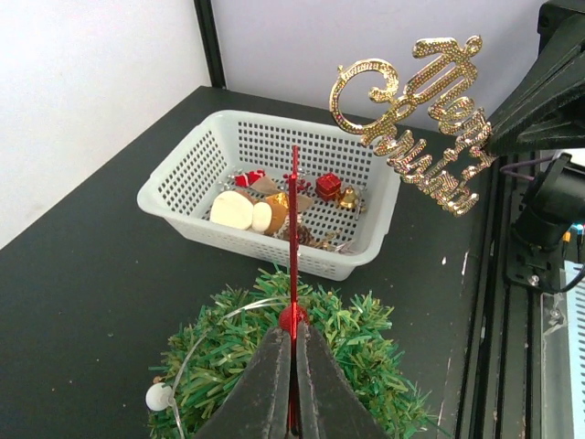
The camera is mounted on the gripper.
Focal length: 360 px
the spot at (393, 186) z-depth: 50.5 cm
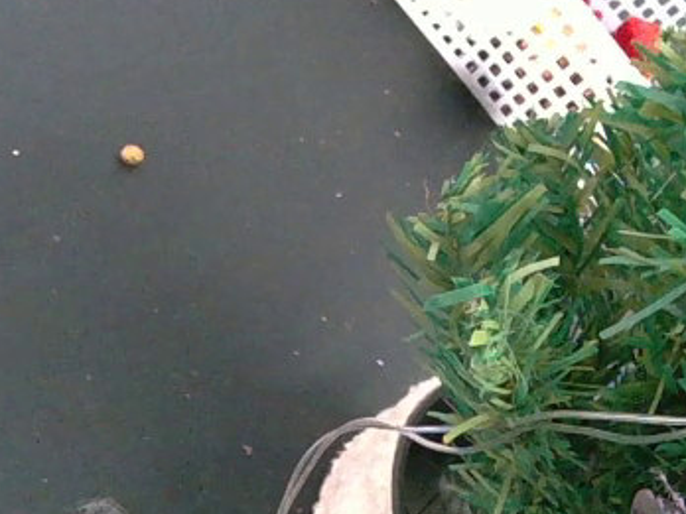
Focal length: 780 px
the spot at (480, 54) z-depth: 42.9 cm
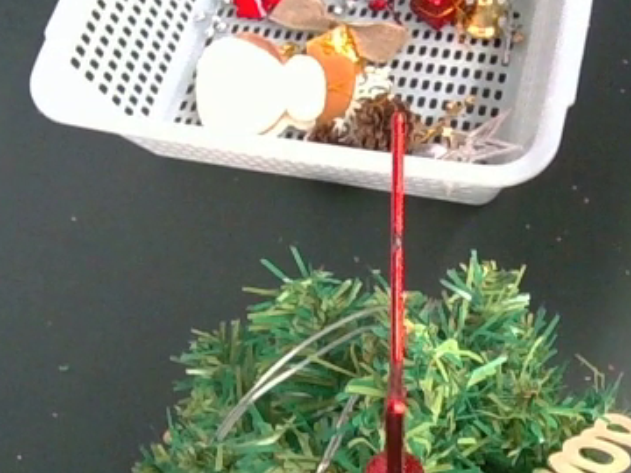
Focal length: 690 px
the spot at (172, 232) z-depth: 54.0 cm
